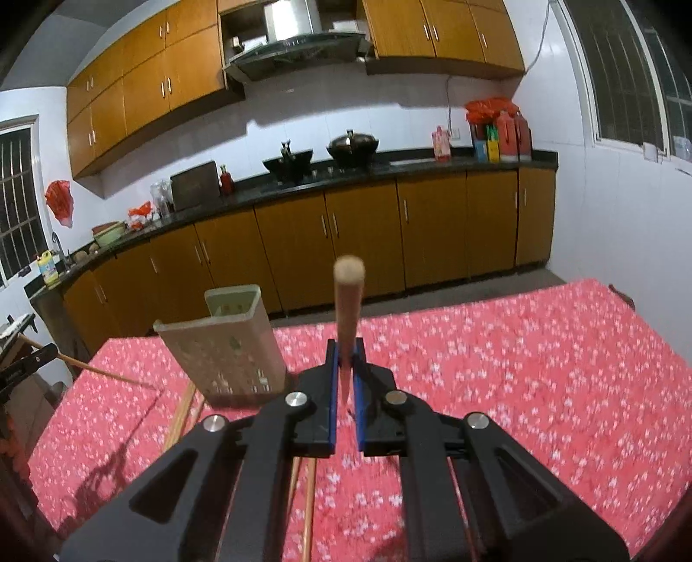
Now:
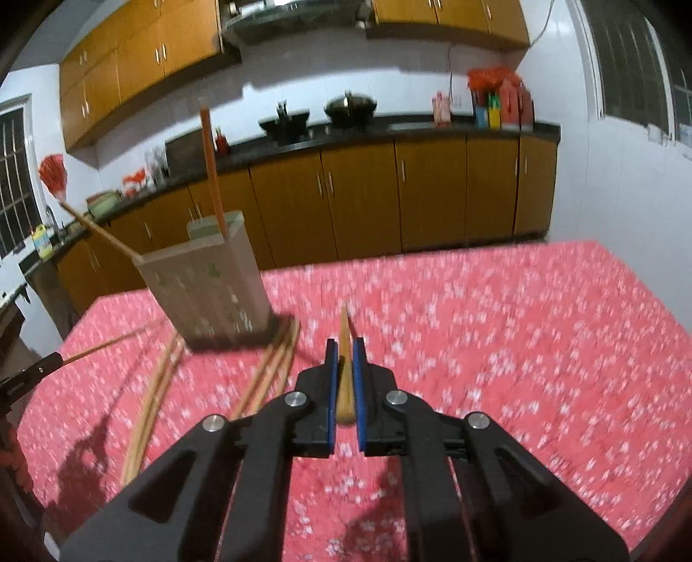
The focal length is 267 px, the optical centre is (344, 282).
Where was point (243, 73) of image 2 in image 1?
[247, 109]
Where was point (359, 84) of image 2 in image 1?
[361, 121]
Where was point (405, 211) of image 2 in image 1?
[408, 249]
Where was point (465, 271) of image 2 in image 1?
[467, 327]
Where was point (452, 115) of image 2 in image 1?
[452, 148]
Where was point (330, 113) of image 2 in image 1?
[333, 152]
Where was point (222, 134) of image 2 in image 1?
[227, 171]
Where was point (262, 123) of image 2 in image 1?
[266, 162]
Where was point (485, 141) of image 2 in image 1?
[485, 174]
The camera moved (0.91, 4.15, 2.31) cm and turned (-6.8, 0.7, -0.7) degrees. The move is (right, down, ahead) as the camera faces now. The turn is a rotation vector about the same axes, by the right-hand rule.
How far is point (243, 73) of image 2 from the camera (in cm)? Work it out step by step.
In image 1: (247, 109)
Lens distortion: too large to triangulate
Depth by eye ≈ 131.6 cm
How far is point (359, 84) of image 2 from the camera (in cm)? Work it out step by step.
In image 1: (361, 121)
Lens distortion: too large to triangulate
Depth by eye ≈ 143.5 cm
